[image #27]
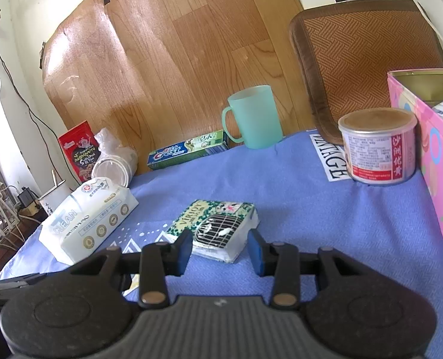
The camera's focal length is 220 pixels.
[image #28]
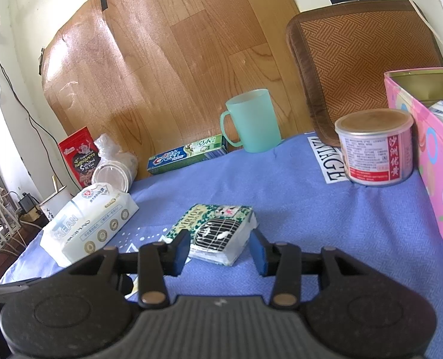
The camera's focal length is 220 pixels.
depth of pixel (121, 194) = 326 mm
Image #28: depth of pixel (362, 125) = 174 mm
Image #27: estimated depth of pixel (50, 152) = 650 mm
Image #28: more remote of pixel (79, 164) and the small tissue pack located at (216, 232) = pixel (79, 164)
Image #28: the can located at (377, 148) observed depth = 154 mm
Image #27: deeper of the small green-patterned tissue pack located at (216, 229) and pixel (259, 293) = the small green-patterned tissue pack located at (216, 229)
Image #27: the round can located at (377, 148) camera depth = 155 mm
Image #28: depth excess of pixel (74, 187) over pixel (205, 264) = 525 mm
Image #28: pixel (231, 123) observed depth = 449 mm
